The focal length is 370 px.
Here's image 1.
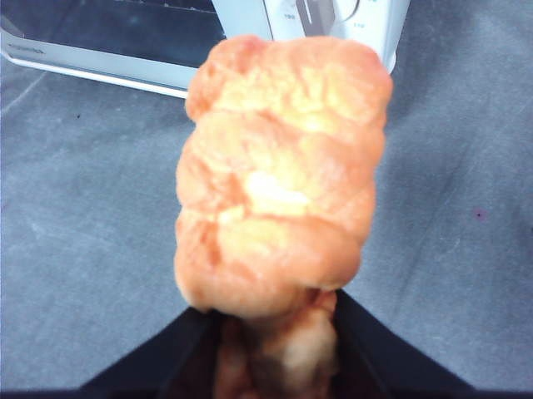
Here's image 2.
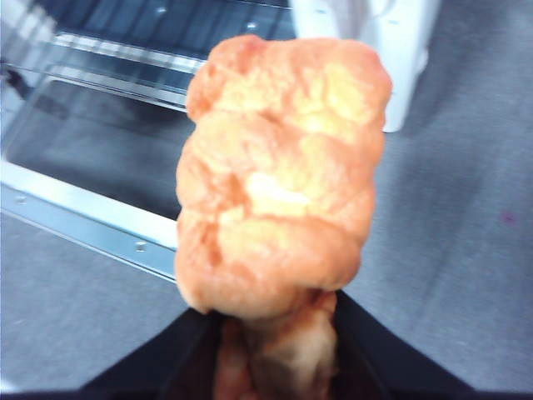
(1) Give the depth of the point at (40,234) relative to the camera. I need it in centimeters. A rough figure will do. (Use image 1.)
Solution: around 34cm
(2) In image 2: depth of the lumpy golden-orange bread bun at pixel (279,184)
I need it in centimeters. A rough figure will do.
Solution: around 8cm
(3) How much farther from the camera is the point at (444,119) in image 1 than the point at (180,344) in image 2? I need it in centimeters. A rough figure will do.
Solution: 24cm
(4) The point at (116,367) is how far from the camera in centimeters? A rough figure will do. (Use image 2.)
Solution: around 7cm
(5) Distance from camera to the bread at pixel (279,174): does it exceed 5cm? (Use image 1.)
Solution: yes
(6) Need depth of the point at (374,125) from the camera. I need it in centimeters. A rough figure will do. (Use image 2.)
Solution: around 9cm
